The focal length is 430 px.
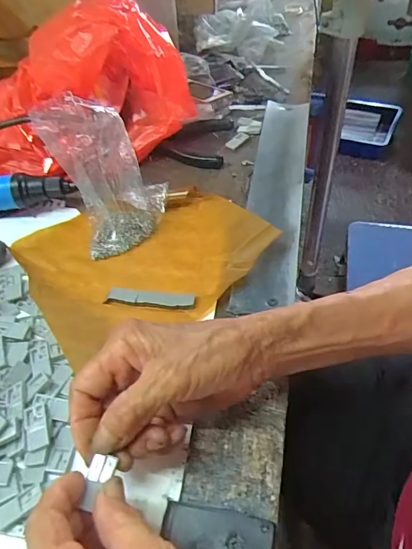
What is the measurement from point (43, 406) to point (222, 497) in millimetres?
127

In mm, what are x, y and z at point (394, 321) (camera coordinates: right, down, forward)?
(122, 30, 281)

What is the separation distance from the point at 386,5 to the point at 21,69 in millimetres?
2268

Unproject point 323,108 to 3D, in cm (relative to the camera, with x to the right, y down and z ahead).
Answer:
(21.4, -30.2, 79.4)

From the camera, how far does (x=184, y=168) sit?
0.491 meters

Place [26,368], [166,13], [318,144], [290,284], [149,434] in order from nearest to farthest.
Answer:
[149,434] → [26,368] → [290,284] → [166,13] → [318,144]

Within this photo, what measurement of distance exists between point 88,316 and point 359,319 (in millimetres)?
201

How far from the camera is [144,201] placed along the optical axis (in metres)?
0.421

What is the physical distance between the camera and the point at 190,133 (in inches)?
20.75

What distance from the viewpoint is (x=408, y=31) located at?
2.339 meters

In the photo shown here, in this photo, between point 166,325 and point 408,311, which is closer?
point 166,325

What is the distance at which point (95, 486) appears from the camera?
0.738 feet

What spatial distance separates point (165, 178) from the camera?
1.605 feet

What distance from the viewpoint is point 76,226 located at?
1.421ft

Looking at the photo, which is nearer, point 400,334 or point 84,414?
point 84,414

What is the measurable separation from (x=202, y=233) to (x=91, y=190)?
0.360 feet

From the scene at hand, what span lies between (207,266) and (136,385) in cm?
16.4

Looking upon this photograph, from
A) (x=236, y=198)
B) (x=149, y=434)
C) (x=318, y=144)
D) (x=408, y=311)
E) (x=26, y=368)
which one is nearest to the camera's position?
(x=149, y=434)

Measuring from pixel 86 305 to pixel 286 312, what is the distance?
0.172 meters

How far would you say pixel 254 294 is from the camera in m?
0.345

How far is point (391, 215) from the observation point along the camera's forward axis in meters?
1.492

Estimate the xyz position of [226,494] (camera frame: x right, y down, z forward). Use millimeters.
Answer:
(12, 128, 252)

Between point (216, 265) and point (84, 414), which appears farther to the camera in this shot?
point (216, 265)
